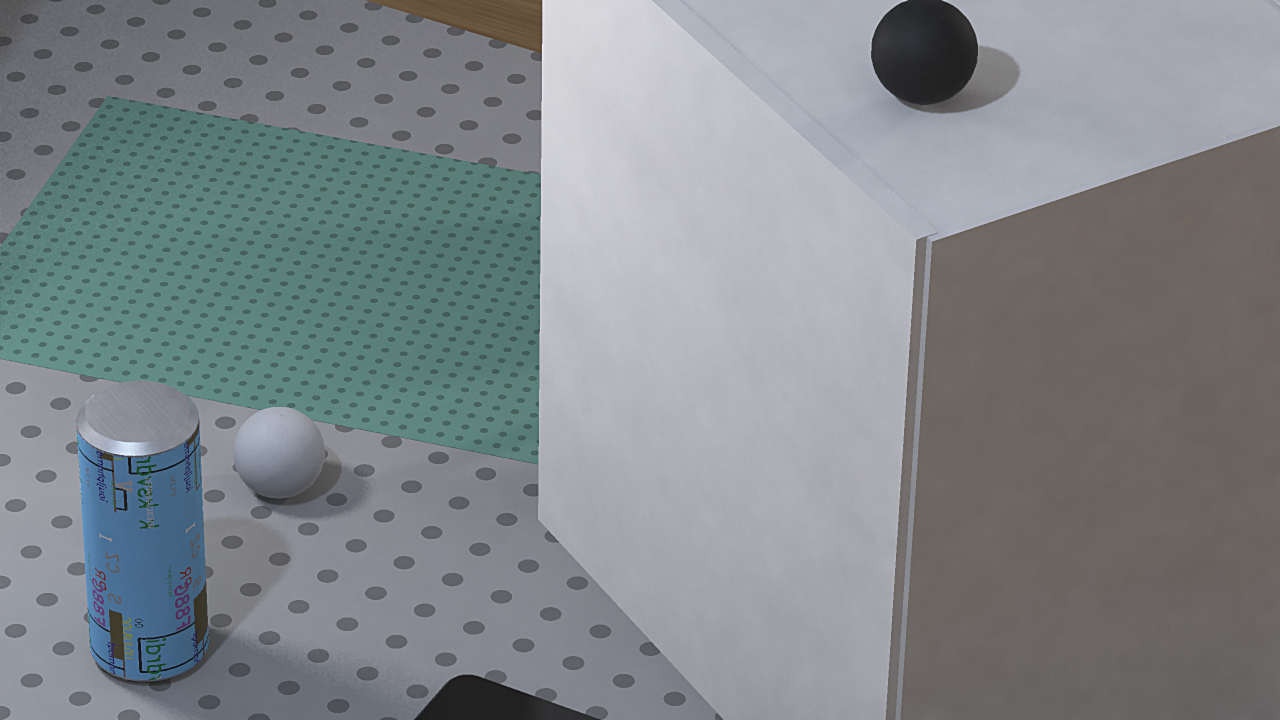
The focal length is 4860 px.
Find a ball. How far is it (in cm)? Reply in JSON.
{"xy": [924, 51], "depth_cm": 191.8}
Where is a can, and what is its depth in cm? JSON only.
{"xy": [143, 530], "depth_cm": 210.7}
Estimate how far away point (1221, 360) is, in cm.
199.7
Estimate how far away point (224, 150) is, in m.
2.508
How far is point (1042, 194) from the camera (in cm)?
189.6
